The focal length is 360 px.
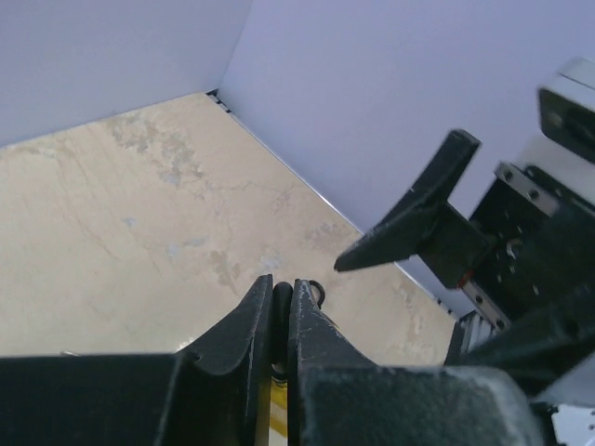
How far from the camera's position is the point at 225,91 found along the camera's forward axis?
0.804 metres

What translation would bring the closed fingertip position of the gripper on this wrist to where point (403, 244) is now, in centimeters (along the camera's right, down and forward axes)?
(7.9, -1.1, 10.8)

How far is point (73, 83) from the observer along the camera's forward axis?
0.494 meters

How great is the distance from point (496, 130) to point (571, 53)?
13.4cm

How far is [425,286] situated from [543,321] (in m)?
0.594

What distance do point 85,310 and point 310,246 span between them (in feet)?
1.165

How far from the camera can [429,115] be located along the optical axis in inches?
24.52

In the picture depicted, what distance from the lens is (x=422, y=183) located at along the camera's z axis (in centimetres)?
24.0

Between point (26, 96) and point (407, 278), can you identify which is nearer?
point (26, 96)

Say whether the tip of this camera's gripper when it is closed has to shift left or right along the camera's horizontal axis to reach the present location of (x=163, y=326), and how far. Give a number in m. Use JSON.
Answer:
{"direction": "left", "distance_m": 0.162}

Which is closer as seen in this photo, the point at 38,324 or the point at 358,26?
the point at 38,324

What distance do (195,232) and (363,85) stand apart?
394 millimetres

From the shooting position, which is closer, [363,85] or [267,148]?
[363,85]

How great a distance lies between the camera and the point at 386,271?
0.705 meters

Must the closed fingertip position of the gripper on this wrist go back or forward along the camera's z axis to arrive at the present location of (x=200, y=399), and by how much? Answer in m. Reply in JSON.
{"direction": "back", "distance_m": 0.113}

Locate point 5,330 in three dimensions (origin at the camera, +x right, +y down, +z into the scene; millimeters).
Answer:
(-299, 105, 359)

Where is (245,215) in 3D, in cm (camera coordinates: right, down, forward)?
(-9.7, -1.8, 61.0)

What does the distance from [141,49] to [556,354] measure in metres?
0.622

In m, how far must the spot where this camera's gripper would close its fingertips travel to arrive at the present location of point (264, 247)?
0.444

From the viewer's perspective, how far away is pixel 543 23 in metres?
0.497

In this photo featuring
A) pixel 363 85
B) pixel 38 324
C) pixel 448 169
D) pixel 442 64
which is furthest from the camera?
pixel 363 85

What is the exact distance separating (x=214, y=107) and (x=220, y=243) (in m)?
0.340

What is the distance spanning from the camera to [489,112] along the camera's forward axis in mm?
577

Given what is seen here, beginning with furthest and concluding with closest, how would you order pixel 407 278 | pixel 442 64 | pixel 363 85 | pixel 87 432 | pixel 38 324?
pixel 407 278
pixel 363 85
pixel 442 64
pixel 38 324
pixel 87 432

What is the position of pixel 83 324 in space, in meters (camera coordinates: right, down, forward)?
(-0.243, 0.109, 0.395)

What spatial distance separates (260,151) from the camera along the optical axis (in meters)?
0.734

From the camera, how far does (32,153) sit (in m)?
0.485
